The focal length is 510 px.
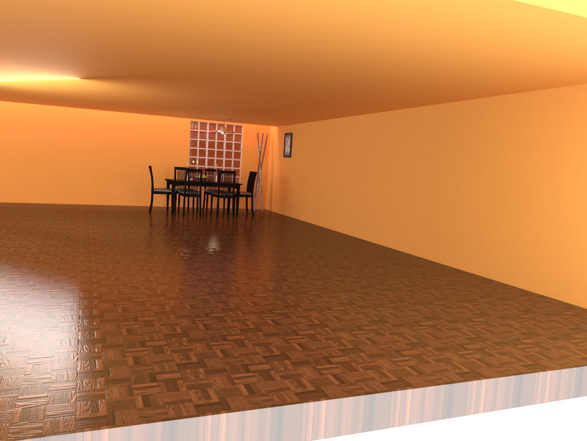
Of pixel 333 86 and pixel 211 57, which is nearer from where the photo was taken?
pixel 211 57

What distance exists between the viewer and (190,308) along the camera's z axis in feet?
10.7

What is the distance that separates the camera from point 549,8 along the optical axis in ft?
7.49

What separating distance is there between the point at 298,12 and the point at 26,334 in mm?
2154

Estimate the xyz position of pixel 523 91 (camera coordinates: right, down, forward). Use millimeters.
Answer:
(1996, -1124, 4419)

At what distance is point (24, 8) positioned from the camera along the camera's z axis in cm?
281

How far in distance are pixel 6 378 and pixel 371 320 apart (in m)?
2.03

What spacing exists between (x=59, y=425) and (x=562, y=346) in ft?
8.71

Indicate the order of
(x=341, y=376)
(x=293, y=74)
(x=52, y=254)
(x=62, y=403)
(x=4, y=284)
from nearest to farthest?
(x=62, y=403)
(x=341, y=376)
(x=4, y=284)
(x=293, y=74)
(x=52, y=254)

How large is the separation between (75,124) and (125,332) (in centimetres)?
755

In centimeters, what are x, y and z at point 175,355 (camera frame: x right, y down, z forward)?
(-57, 65, 247)

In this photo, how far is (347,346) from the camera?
2.73 m

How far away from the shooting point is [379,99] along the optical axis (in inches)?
215

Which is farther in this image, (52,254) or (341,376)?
(52,254)

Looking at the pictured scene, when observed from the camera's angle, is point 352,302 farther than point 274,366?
Yes

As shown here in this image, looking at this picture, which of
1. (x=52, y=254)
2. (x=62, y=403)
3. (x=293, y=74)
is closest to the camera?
(x=62, y=403)

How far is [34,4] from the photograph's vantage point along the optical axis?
107 inches

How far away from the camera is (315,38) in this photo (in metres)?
3.07

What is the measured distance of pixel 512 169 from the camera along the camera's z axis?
4.59 m

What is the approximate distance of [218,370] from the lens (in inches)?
91.4

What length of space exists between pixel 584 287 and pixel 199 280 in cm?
298

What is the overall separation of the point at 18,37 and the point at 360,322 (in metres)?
3.03

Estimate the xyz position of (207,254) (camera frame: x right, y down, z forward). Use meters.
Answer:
(-0.87, 0.35, 5.17)
